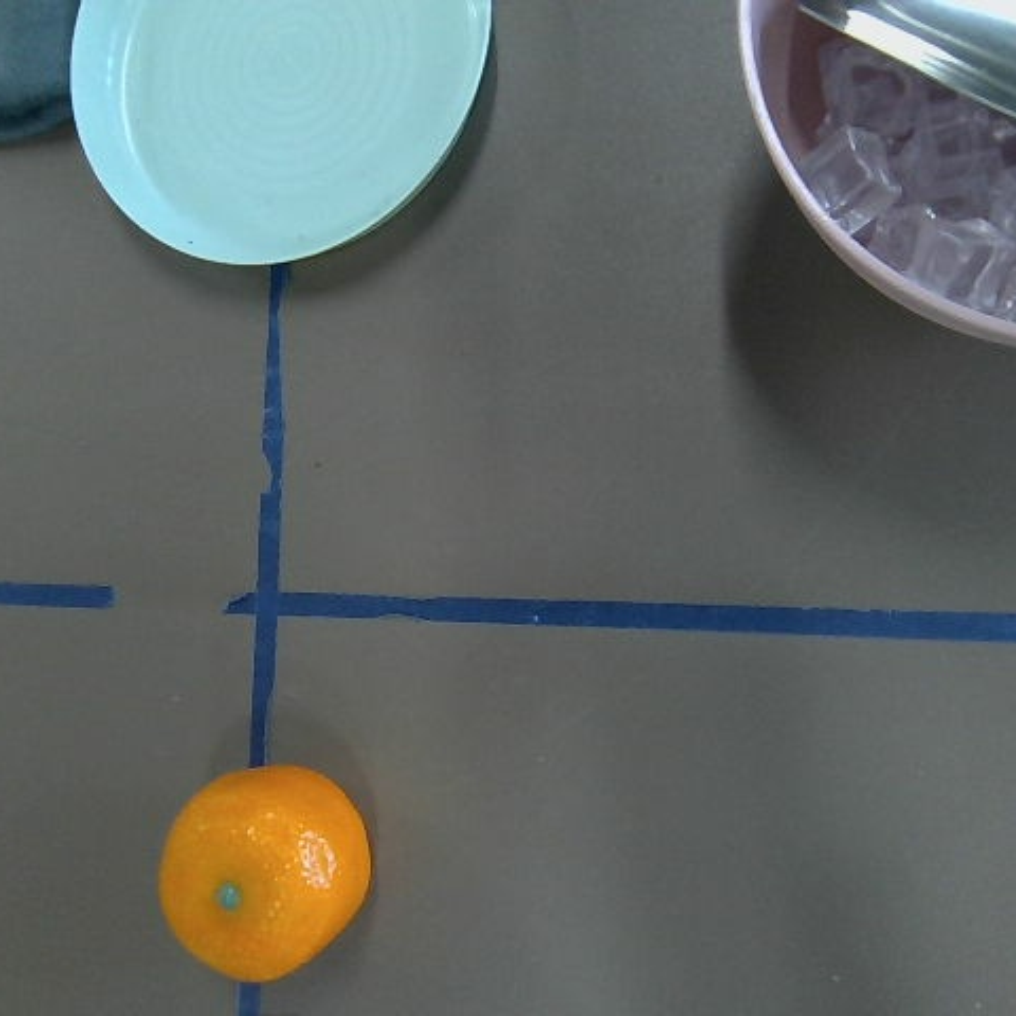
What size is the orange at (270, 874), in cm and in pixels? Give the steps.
Real span ≈ 7.2 cm
Endpoints: (193, 797), (333, 938)
Apparent span = √((333 − 193)² + (938 − 797)²) = 199 px
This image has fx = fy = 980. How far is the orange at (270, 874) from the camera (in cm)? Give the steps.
Distance = focal length × real span ÷ apparent span = 980 × 7.2 ÷ 199 = 35.5 cm
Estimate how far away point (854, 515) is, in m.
0.352
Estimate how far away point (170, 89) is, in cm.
42.5
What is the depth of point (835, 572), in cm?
35.2
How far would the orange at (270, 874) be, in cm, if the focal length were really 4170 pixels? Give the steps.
Distance = focal length × real span ÷ apparent span = 4170 × 7.2 ÷ 199 = 150.9 cm
